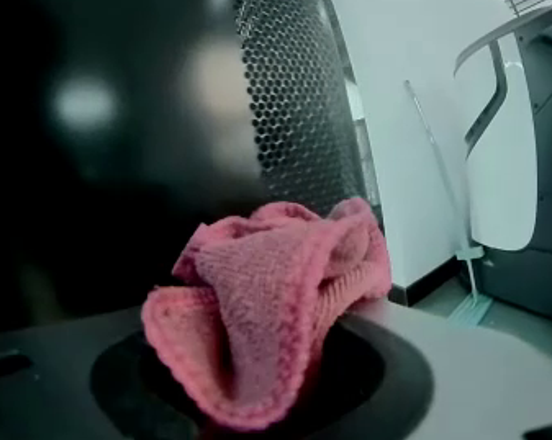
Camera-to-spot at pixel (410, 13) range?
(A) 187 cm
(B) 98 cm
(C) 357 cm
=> B
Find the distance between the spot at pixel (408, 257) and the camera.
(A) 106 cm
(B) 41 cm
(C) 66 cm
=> A
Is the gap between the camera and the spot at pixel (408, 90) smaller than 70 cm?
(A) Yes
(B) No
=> B
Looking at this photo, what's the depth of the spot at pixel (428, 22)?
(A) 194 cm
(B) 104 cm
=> B
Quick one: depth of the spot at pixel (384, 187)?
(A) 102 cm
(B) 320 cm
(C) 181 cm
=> A
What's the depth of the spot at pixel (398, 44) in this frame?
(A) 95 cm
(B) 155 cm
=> A
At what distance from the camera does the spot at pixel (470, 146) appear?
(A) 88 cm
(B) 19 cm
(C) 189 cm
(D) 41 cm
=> A
